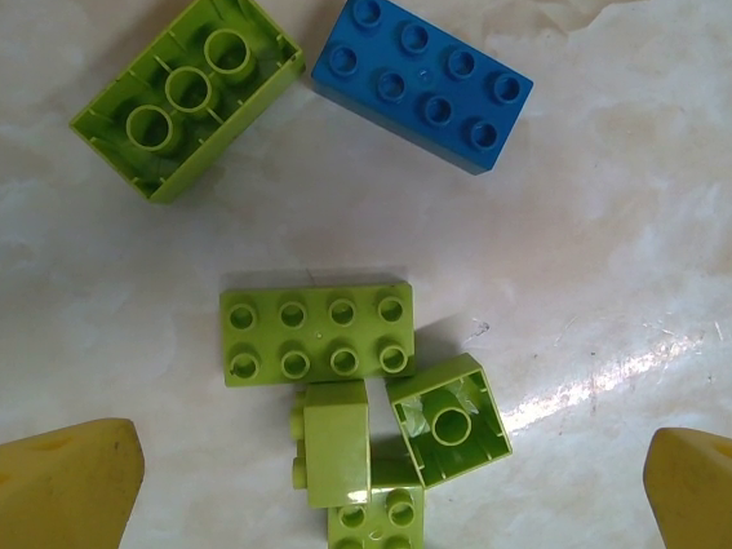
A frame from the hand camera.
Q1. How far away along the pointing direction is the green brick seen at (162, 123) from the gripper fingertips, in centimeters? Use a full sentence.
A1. In the gripper's forward direction, the gap from the tips to the green brick seen at (162, 123) measures 8.7 centimetres.

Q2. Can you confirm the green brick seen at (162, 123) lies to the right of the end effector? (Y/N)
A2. N

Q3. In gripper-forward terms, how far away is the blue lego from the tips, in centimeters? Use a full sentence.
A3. Looking down the gripper's axis, the fingertips are behind the blue lego by 9.6 centimetres.

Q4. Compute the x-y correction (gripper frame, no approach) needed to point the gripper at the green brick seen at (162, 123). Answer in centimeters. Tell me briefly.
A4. Move 7.1 centimetres to the left and 4.3 centimetres up.

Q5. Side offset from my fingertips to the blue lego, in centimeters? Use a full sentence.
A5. Measured left/right from the fingertips, the blue lego sits 0.2 centimetres to the left.

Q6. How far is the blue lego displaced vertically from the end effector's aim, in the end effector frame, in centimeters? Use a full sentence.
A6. To bring the jaws onto the blue lego vertically in the wrist view, the gripper should travel 5.8 centimetres up.

